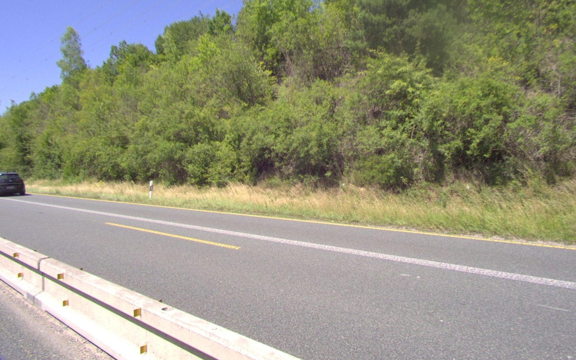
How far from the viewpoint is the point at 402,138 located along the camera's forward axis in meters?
12.0

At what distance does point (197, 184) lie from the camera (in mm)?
19550

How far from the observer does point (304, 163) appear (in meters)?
15.6

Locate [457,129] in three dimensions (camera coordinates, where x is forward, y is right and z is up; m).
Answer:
(13.49, 6.19, 1.80)

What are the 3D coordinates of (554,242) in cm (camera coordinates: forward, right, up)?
(744, 523, -119)

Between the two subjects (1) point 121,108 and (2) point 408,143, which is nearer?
(2) point 408,143

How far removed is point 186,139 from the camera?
21479mm

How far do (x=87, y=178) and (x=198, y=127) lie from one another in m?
13.2

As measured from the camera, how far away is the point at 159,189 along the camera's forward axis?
21.4 meters

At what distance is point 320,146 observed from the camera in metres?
14.7

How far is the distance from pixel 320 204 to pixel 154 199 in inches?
339

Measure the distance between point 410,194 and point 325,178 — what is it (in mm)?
3714

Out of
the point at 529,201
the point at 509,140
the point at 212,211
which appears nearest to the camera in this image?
the point at 529,201

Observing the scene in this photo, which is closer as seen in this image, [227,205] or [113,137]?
[227,205]

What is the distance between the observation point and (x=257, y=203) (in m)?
13.6

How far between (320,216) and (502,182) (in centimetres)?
564

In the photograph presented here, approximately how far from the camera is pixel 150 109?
25.4m

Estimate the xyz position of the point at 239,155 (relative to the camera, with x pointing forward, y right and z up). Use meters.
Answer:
(18.09, -2.44, 1.17)

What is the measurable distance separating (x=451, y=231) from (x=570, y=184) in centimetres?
418

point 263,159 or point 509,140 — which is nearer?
point 509,140

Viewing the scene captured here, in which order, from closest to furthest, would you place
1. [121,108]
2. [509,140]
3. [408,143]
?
[509,140] → [408,143] → [121,108]

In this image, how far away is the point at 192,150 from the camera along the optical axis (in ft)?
63.1

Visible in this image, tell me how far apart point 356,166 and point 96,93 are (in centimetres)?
3198
